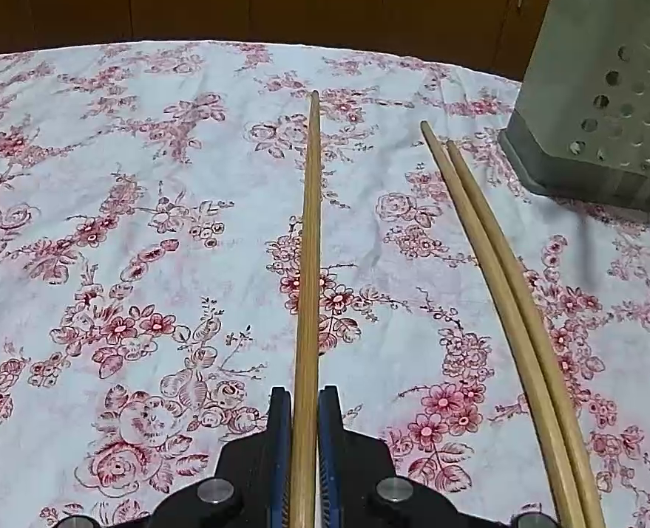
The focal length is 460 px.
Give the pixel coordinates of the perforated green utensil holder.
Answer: [645, 103]
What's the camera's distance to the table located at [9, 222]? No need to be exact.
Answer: 7 inches
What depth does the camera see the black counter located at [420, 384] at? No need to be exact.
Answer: I can't answer that: there isn't a black counter in the photo.
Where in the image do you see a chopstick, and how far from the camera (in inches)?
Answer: [307, 280], 6 inches
